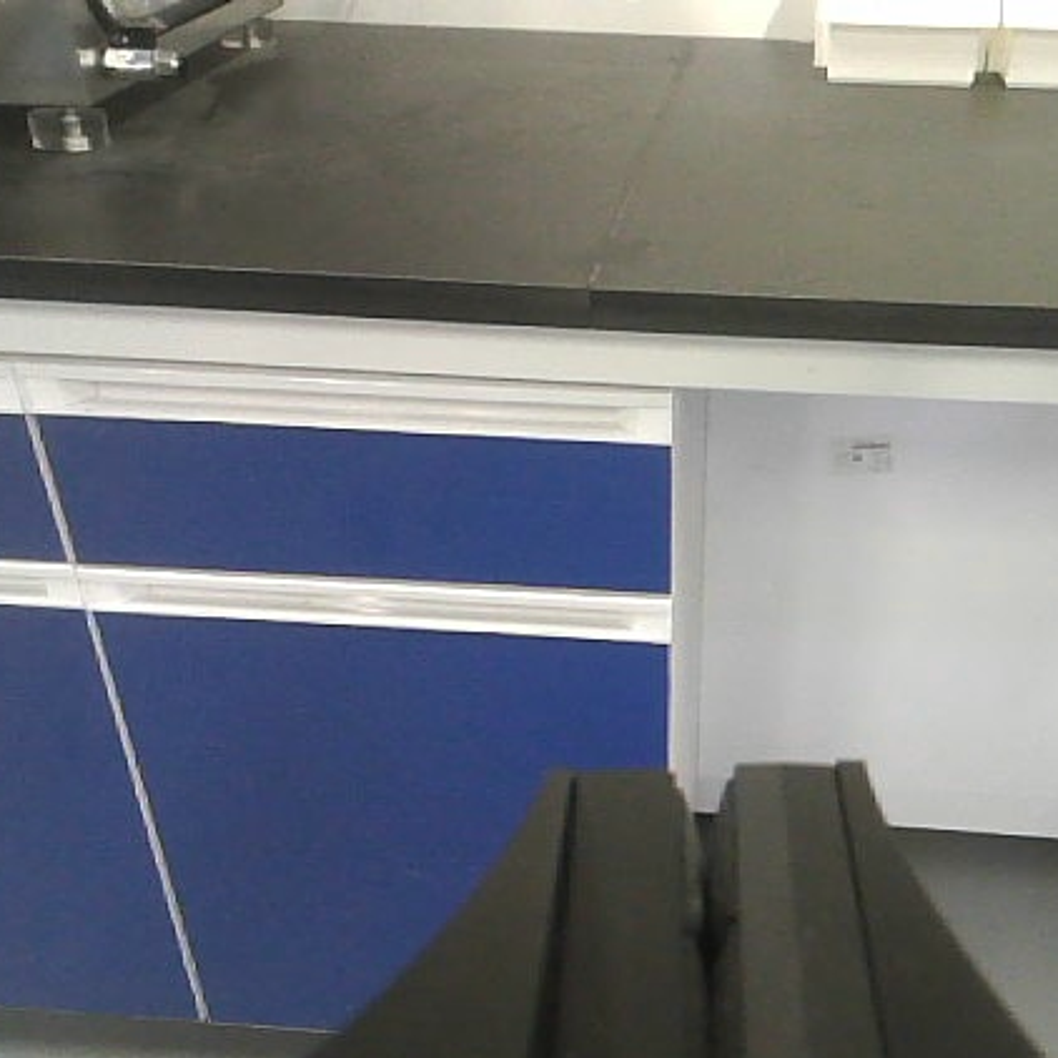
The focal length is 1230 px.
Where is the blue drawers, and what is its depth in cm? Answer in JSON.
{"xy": [352, 505], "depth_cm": 78.0}
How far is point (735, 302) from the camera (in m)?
0.68
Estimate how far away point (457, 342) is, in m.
0.71
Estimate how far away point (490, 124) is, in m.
0.97
